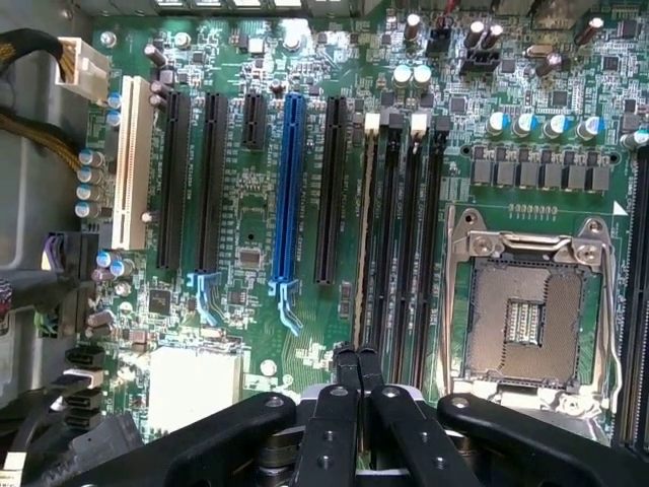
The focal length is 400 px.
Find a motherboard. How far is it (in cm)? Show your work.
Location: (400, 182)
Endpoints: (83, 220), (631, 223)
Span in pixels = √((631 - 83)² + (223 - 220)²) = 548 px
Physical span ≈ 27.3 cm
Distance from the camera = focal length · physical span / span in pixels = 400 · 27.3 / 548 = 19.9 cm
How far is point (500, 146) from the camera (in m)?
0.188
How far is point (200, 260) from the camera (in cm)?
19.9
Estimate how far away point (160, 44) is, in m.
0.208
